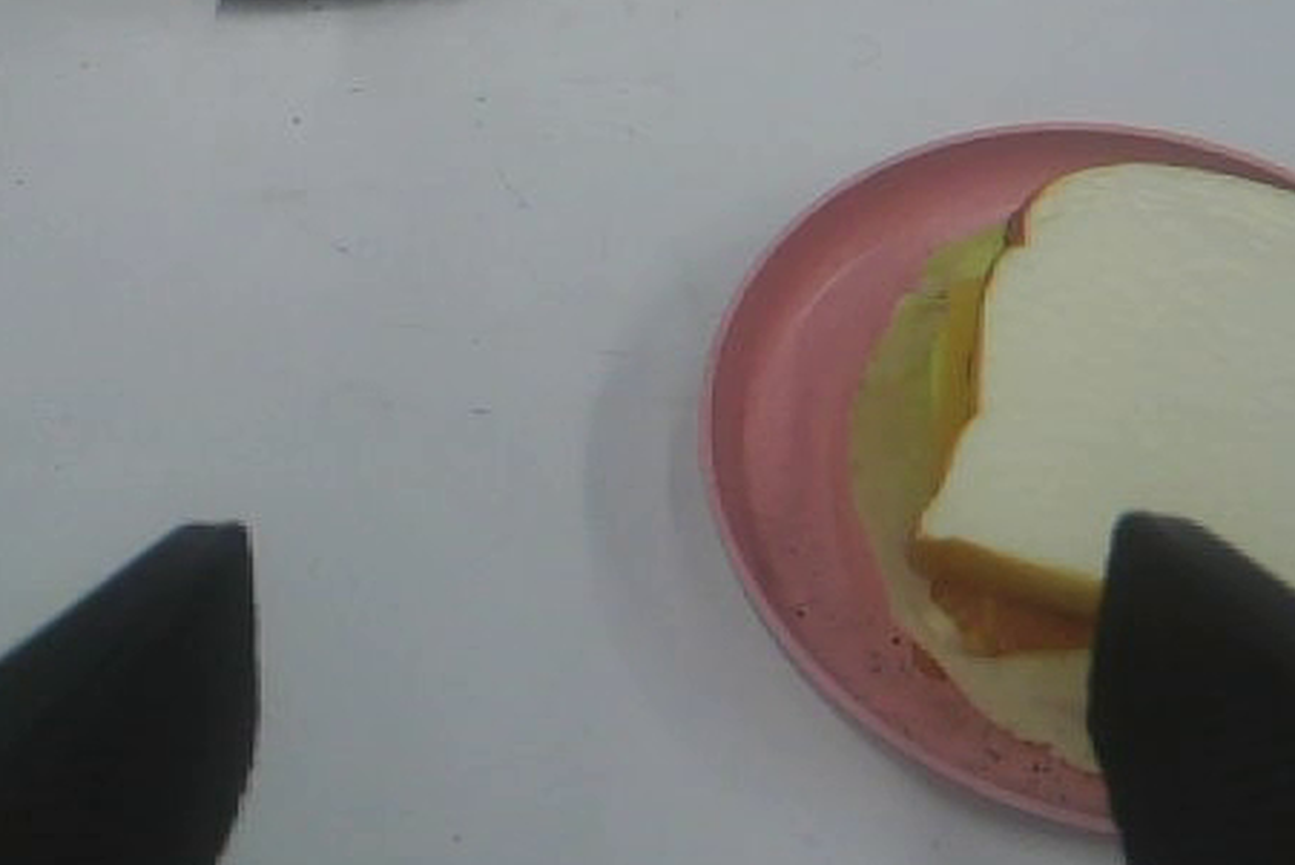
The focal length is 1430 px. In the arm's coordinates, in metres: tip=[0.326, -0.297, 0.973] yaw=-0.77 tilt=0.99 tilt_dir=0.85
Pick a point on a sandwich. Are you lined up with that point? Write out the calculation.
Sandwich: at (1178, 380)
Where the gripper would land, going straight down: below the image
Offset right in the image ≈ 0.114 m
Offset up in the image ≈ 0.133 m
Image right, in the arm's axes = (cos(yaw), sin(yaw)) = (cos(-0.77), sin(-0.77)) = (0.718, -0.696)
Image up, in the arm's axes = (-sin(yaw), cos(yaw)) = (0.696, 0.718)
Move = offset right × image right + offset up × image up = 0.114 × (0.718, -0.696) + 0.133 × (0.696, 0.718) = (0.174, 0.016) m
New position = tip + move = (0.326, -0.297) + (0.174, 0.016) = (0.500, -0.281) m
Distance to move = √(0.174² + 0.016²) = 0.175 m
Lined up (within 0.02 m)? 0.175 ≥ 0.02, so no
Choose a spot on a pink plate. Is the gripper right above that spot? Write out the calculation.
Pink plate: at (776, 392)
Where the gripper would land, going straight down: below the image
Offset right in the image ≈ 0.017 m
Offset up in the image ≈ 0.160 m
Image right, in the arm's axes = (cos(yaw), sin(yaw)) = (cos(-0.77), sin(-0.77)) = (0.718, -0.696)
Image up, in the arm's axes = (-sin(yaw), cos(yaw)) = (0.696, 0.718)
Move = offset right × image right + offset up × image up = 0.017 × (0.718, -0.696) + 0.160 × (0.696, 0.718) = (0.124, 0.103) m
New position = tip + move = (0.326, -0.297) + (0.124, 0.103) = (0.450, -0.194) m
Distance to move = √(0.124² + 0.103²) = 0.161 m
Lined up (within 0.02 m)? 0.161 ≥ 0.02, so no
